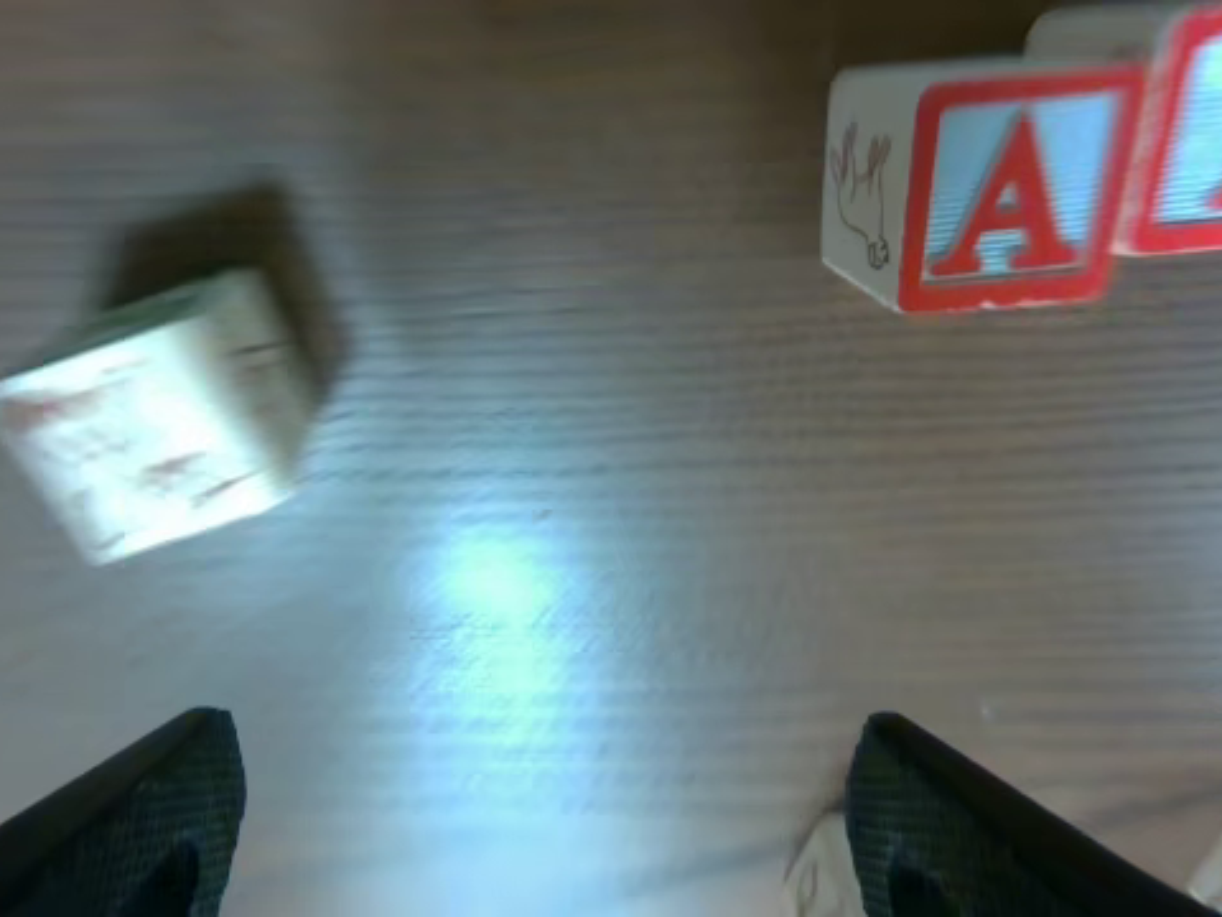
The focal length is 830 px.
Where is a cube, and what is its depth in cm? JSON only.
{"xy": [976, 143], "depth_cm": 10.1}
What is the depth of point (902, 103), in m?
0.103
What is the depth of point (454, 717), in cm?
17.9
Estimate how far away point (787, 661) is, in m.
0.176
